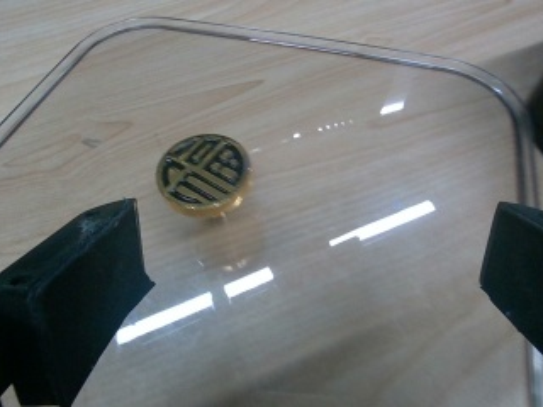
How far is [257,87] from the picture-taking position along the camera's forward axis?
7.89 inches

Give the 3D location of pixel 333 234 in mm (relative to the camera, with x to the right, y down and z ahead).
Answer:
(25, 13, 150)

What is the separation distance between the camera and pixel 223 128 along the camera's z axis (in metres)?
0.18

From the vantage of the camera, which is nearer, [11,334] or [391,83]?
[11,334]

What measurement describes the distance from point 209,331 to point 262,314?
2.0cm

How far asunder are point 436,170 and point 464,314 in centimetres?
6.5

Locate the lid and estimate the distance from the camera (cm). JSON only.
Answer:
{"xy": [428, 280], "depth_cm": 13.7}

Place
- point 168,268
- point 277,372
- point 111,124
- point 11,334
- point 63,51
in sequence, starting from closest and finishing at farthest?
point 11,334
point 277,372
point 168,268
point 111,124
point 63,51

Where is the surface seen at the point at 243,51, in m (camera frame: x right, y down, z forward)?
(-0.016, -0.090, 0.218)

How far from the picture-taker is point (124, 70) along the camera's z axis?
0.705 ft

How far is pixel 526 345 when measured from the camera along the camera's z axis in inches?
4.83

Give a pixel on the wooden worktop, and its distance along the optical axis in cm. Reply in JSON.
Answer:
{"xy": [21, 58], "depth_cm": 22.7}

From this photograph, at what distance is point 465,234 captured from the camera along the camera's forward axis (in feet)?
0.48

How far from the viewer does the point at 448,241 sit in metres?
0.14

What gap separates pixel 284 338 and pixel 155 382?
0.05 metres

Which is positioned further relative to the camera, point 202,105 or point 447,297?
point 202,105

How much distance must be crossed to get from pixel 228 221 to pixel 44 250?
94 millimetres

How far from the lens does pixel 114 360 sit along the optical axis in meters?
0.13

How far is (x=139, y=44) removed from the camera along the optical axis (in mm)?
227
